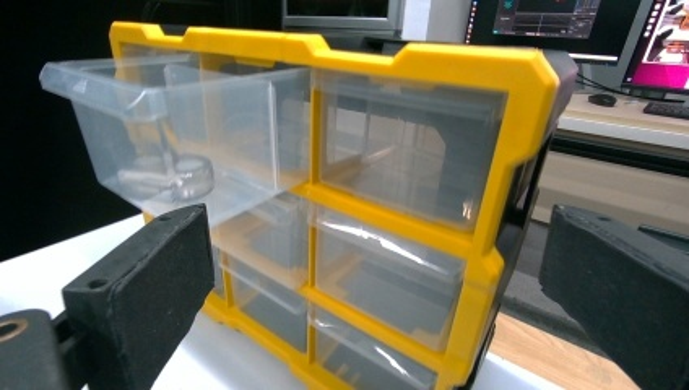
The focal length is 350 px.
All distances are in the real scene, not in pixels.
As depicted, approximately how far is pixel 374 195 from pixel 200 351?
27.9 cm

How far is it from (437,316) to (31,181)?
4.617 ft

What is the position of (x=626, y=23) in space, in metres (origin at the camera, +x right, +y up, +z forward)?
(1.021, 0.619, 1.269)

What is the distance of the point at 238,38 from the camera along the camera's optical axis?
0.25 m

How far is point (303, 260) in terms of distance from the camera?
287 mm

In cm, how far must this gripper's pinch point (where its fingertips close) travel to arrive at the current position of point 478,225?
9.9

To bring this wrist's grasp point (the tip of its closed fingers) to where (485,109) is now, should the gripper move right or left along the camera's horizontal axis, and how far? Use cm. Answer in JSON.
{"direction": "right", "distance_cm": 5.9}

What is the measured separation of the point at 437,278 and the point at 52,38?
1.36 m

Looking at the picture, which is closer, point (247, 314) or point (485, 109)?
point (485, 109)

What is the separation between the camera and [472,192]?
193 millimetres

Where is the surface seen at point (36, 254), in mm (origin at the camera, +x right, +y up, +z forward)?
(-443, -86, 505)

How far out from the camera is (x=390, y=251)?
22.9 centimetres

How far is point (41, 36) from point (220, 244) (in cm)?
115.3

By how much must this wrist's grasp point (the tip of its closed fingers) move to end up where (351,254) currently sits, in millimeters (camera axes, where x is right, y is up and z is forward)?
(-3, -37, 145)

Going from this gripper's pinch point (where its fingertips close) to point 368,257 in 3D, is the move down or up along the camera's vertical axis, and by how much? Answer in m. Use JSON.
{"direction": "down", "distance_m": 0.038}

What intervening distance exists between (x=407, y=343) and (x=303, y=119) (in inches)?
6.70

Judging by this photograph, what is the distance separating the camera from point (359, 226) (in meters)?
0.24

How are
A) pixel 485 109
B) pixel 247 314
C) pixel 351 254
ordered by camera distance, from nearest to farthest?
pixel 485 109
pixel 351 254
pixel 247 314

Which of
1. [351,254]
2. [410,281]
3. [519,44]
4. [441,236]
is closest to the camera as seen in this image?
[441,236]

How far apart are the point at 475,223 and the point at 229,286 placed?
284 mm

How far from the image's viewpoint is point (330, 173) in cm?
24.7

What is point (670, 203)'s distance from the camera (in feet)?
3.58

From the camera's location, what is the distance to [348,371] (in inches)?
12.24

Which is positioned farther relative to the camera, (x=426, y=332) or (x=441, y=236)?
(x=426, y=332)

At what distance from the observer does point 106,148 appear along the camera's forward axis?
218mm

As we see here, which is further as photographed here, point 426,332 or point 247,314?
point 247,314

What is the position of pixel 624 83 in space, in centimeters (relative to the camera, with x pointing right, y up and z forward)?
(104.6, 41.3, 130.4)
